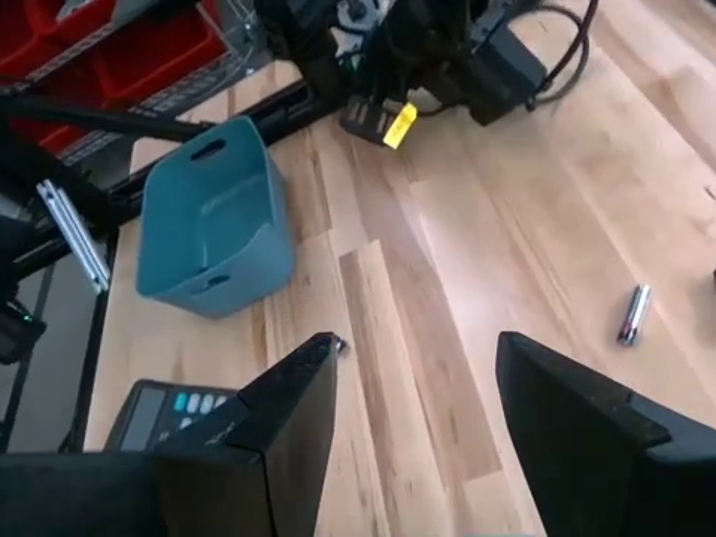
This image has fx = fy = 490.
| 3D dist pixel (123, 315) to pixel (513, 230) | 46.1 centimeters. |
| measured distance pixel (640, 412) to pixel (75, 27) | 253.2 centimeters. |
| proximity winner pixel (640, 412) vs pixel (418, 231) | Pixel (640, 412). |
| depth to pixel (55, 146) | 240.0 centimeters. |
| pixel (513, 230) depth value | 40.8 centimeters. |
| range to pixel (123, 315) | 59.0 centimeters. |
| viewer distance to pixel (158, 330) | 54.8 centimeters. |
